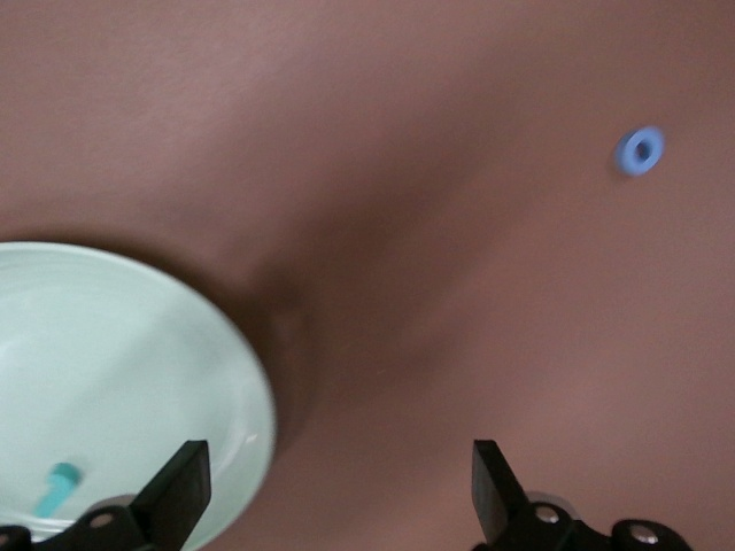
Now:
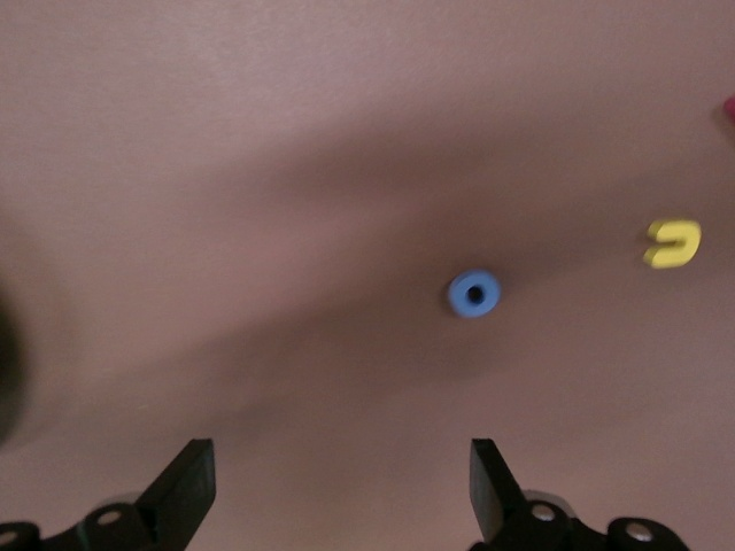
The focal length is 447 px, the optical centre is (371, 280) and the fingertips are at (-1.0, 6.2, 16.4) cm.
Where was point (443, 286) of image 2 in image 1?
[611, 154]
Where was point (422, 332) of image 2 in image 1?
[602, 205]
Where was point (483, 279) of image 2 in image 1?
[647, 133]
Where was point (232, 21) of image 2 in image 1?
out of view
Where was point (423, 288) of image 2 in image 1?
[594, 163]
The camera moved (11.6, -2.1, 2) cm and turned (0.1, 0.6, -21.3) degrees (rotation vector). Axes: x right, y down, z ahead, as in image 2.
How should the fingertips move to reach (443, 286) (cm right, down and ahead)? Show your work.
Match in image 1: (611, 154)
Lens distortion: small
Corrected for the turn = (611, 154) rotated by (-0.1, -0.6, 21.3) degrees = (634, 250)
Shift in x = 634 - 443 = 191 px
Pixels from centre = 634 - 371 = 263 px
Depth = (focal length * move right - pixels from centre * move ahead) / shift = (447 * 11.6 - 263 * 2) / 191 = (5185.2 - 526) / 191 = 4659.2 / 191 = 24.4 cm
Right of the camera = (x - centre x) * depth / focal length = (443 - 371) * 24.4 / 447 = 3.9 cm
Down from the camera = (y - centre y) * depth / focal length = (286 - 280) * 24.4 / 447 = 0.3 cm
Offset = (right, down, depth) - fingertips = (3.9, 0.3, 24.4) - (-1.0, 6.2, 16.4) = (4.9, -5.9, 8.0) cm
Would closing now pinch that exact spot? no
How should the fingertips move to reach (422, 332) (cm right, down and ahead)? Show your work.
Match in image 1: (602, 205)
Lens distortion: small
Corrected for the turn = (602, 205) rotated by (-0.1, -0.6, 21.3) degrees = (607, 294)
Shift in x = 607 - 422 = 185 px
Pixels from centre = 607 - 371 = 236 px
Depth = (focal length * move right - pixels from centre * move ahead) / shift = (447 * 11.6 - 236 * 2) / 185 = (5185.2 - 472) / 185 = 4713.2 / 185 = 25.5 cm
Right of the camera = (x - centre x) * depth / focal length = (422 - 371) * 25.5 / 447 = 2.9 cm
Down from the camera = (y - centre y) * depth / focal length = (332 - 280) * 25.5 / 447 = 3.0 cm
Offset = (right, down, depth) - fingertips = (2.9, 3.0, 25.5) - (-1.0, 6.2, 16.4) = (3.9, -3.2, 9.1) cm
Would closing now pinch that exact spot? no
